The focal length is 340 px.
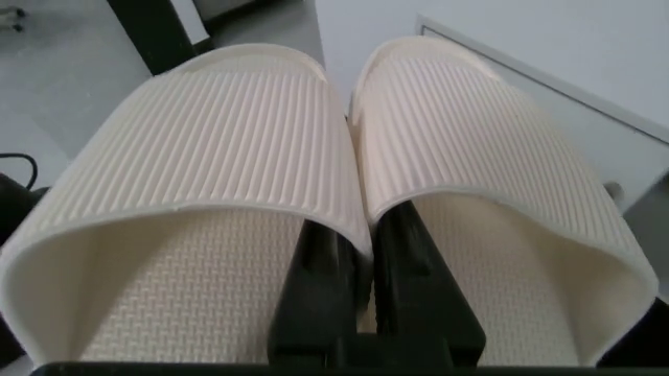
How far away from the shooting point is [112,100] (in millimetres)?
1641

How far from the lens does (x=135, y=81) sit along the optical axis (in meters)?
1.703

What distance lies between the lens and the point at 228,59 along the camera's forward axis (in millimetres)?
150

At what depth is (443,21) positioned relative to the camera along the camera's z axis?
290 millimetres

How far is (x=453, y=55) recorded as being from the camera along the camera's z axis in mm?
143

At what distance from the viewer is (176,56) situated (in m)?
1.715
